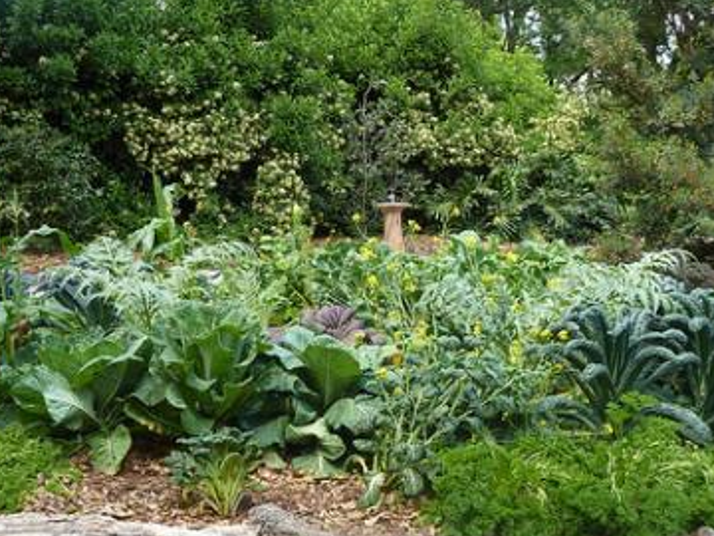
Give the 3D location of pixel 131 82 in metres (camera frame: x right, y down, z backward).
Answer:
(-2.56, -2.10, -10.02)

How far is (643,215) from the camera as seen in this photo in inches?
337

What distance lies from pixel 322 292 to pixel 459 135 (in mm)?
6626

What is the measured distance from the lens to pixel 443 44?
11817 mm

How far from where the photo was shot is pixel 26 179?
9274 millimetres

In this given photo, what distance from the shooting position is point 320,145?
34.8ft

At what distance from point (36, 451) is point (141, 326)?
77cm

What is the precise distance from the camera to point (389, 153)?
438 inches

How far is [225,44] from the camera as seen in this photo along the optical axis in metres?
10.4

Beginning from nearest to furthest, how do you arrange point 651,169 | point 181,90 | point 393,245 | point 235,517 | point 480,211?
point 235,517, point 393,245, point 651,169, point 181,90, point 480,211

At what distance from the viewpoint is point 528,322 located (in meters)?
3.72

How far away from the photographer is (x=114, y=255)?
14.9ft

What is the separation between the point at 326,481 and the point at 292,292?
2296 millimetres

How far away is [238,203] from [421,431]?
7.65 meters

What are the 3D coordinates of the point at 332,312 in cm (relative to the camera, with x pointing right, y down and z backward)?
(-13, 23, -449)

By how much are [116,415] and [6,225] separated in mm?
6832

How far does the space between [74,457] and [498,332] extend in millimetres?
1816

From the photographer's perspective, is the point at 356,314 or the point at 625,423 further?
the point at 356,314

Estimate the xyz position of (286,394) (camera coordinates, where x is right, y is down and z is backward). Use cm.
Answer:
(-29, 52, -355)

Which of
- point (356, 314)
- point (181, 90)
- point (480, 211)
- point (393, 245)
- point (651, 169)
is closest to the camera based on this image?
point (356, 314)

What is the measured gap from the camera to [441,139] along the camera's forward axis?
1148 cm

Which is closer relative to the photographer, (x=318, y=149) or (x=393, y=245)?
(x=393, y=245)

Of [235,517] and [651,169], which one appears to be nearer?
[235,517]
